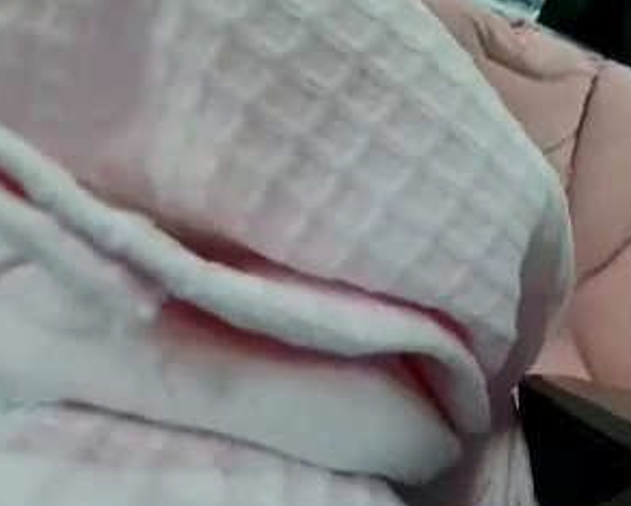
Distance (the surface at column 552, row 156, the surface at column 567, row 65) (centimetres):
14.8
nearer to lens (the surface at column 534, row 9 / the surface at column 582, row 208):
surface at column 582, row 208
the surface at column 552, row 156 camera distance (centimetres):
41.5
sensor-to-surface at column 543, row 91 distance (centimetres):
36.4
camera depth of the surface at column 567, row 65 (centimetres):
35.9
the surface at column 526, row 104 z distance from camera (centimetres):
36.9
